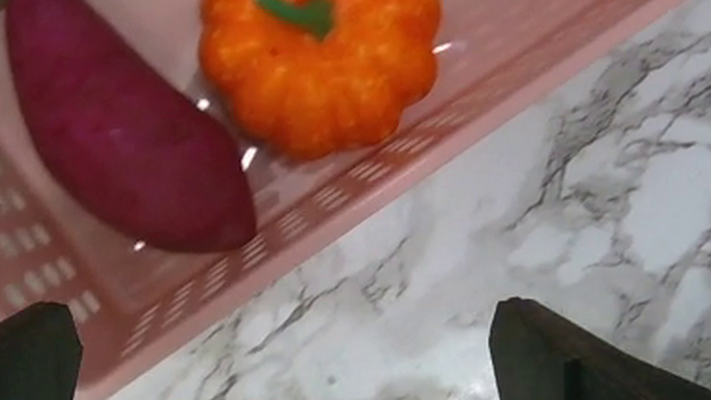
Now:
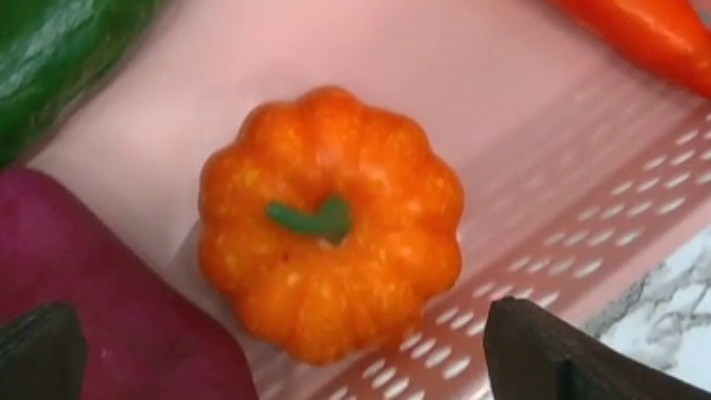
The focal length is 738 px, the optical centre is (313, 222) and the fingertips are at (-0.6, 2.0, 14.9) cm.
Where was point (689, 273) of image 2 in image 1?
[658, 103]
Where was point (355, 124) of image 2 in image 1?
out of view
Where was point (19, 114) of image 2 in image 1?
out of view
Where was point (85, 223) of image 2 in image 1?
[96, 25]
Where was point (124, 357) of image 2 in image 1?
[129, 136]
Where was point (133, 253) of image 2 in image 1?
[140, 55]
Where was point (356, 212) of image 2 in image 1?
[339, 10]
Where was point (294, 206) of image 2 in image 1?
out of view
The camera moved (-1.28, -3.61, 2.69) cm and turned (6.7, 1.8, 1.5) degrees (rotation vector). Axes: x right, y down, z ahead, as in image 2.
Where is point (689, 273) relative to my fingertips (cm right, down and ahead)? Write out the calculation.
Same point in image 1: (658, 103)
Lens distortion: small
Corrected for the turn = (658, 103) rotated by (-6.7, -1.8, -1.5) degrees = (624, 183)
Disparity in y = 183 - 273 = -90 px
Pixels from centre = 183 - 222 = -39 px
Depth = (focal length * move down - pixels from centre * move ahead) / disparity = (738 * (-3.61) - (-39) * 2.69) / (-90) = (-2664.18 - (-104.91)) / (-90) = -2559.27 / (-90) = 28.4 cm
Right of the camera = (x - centre x) * depth / focal length = (689 - 313) * 28.4 / 738 = 14.5 cm
Down from the camera = (y - centre y) * depth / focal length = (273 - 222) * 28.4 / 738 = 2.0 cm
From the fingertips = (right, down, depth) - fingertips = (14.5, 2.0, 28.4) - (-0.6, 2.0, 14.9) = (15.1, 0.0, 13.5) cm
Is that point where the fingertips would close? no
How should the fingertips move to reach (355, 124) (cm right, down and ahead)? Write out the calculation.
Same point in image 1: out of view, so can't triangulate
Depth by eye: about 21.2 cm
Right of the camera = (x - centre x) * depth / focal length = (355 - 313) * 21.2 / 738 = 1.2 cm
Down from the camera = (y - centre y) * depth / focal length = (124 - 222) * 21.2 / 738 = -2.8 cm
From the fingertips = (right, down, depth) - fingertips = (1.2, -2.8, 21.2) - (-0.6, 2.0, 14.9) = (1.8, -4.8, 6.3) cm
Is that point where the fingertips would close? no
